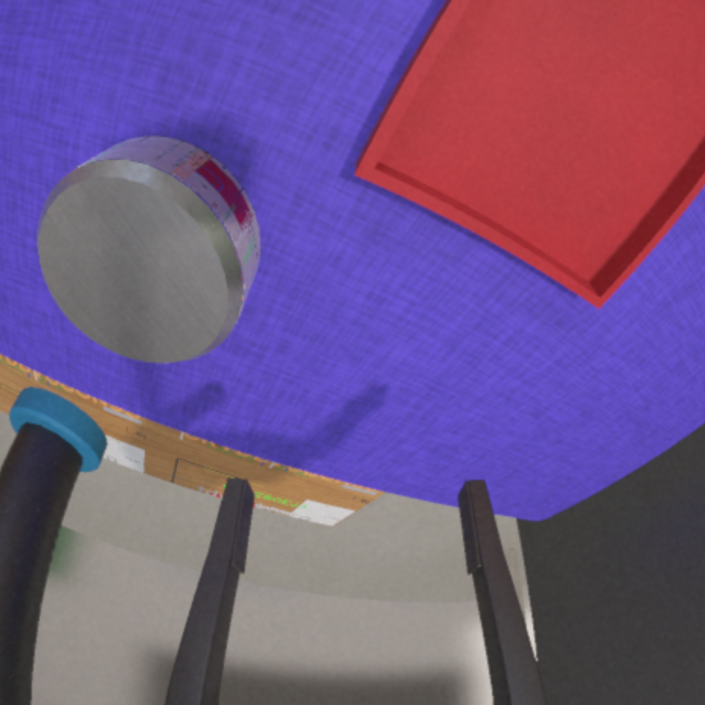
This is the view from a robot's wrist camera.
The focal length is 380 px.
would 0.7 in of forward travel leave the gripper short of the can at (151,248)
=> yep
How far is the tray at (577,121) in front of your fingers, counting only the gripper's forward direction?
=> ~6.8 cm
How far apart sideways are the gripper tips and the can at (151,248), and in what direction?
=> left: 6.2 cm
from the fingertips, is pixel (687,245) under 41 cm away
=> yep
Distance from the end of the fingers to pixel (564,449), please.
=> ~19.8 cm
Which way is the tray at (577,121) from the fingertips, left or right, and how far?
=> right: 7.5 cm
